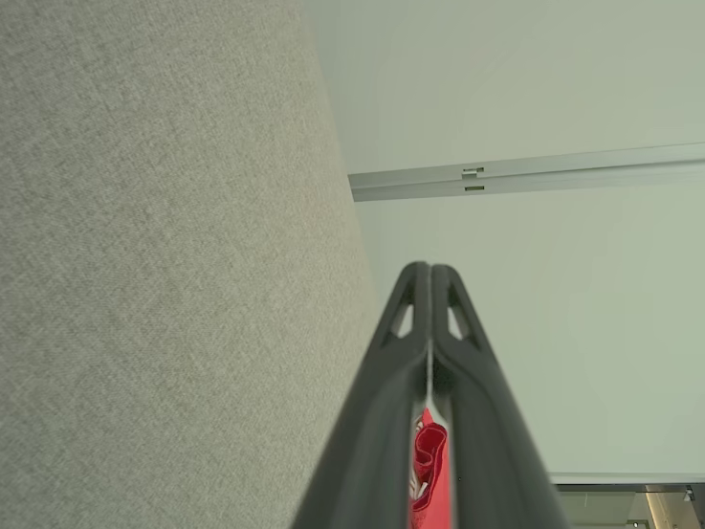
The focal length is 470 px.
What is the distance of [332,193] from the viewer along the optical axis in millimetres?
395

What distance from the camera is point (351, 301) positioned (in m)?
0.43

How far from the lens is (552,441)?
1216 millimetres

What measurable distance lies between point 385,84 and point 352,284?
403 millimetres

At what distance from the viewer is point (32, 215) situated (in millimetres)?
151

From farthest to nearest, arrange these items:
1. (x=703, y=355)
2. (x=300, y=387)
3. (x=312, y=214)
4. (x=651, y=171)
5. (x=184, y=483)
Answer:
(x=703, y=355) > (x=651, y=171) > (x=312, y=214) > (x=300, y=387) > (x=184, y=483)

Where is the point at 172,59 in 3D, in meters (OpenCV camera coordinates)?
(-0.076, -0.088, 0.207)

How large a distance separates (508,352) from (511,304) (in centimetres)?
14.5

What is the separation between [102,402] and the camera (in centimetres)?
17.6

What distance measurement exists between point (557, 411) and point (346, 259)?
38.13 inches

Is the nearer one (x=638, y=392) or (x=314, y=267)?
(x=314, y=267)

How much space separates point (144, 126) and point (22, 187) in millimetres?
56

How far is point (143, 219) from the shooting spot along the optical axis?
191mm

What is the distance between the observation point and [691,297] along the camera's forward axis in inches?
34.08

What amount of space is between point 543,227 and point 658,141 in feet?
0.76

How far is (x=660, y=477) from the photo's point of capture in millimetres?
1212

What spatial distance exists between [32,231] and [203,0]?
0.14 metres

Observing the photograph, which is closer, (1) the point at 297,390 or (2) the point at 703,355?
(1) the point at 297,390

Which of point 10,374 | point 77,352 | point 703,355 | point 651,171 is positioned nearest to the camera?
point 10,374

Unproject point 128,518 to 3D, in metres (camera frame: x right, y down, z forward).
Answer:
(-0.084, 0.097, 0.187)

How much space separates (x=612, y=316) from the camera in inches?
36.46

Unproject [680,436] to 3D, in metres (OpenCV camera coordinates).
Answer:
(0.857, 0.454, 1.127)

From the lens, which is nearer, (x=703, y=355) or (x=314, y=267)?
(x=314, y=267)
